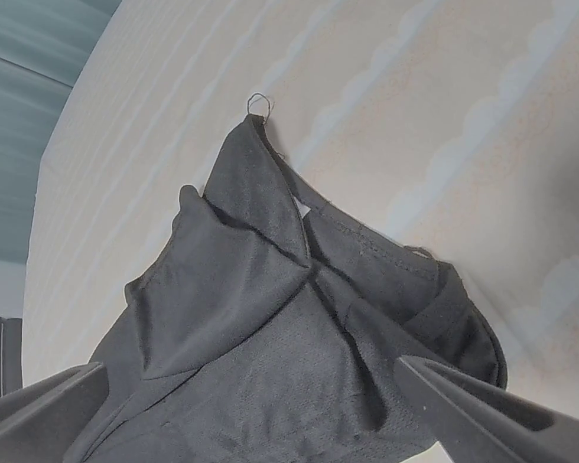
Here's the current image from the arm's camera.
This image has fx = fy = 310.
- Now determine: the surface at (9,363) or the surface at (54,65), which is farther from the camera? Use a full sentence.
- Comparing the surface at (9,363) with the surface at (54,65), the object at greater depth is the surface at (9,363).
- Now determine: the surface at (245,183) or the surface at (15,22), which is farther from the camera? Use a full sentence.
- Comparing the surface at (245,183) with the surface at (15,22), the object at greater depth is the surface at (15,22).
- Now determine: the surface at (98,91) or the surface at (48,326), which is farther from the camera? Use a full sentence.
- Comparing the surface at (98,91) with the surface at (48,326), the object at greater depth is the surface at (98,91).
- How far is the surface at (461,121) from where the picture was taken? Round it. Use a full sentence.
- The distance between the lens and the surface at (461,121) is 14 cm.
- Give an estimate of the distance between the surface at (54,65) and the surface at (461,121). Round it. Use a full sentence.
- The segment joining the surface at (54,65) and the surface at (461,121) has a length of 170 cm.
